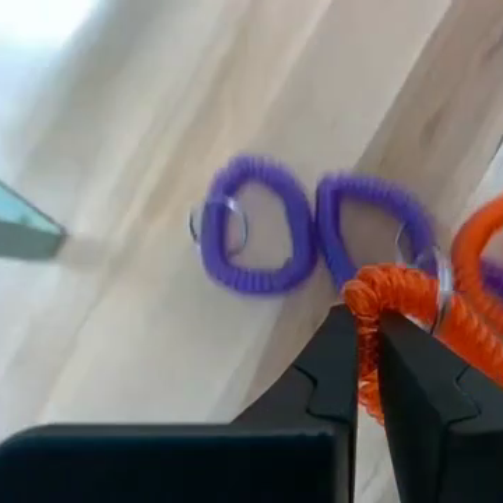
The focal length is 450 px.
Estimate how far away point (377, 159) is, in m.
0.176
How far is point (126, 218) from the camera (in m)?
0.193
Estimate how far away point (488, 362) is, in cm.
10.7
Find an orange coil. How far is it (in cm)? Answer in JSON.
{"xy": [390, 287], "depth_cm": 10.2}
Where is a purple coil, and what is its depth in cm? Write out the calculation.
Location: (250, 169)
Endpoints: (258, 158), (258, 294)
Size in the image = 294 − 158 = 136 px
Actual size ≈ 5.4 cm
Distance from the camera = focal length × actual size / size in the image = 450 × 5.4 / 136 = 17.9 cm
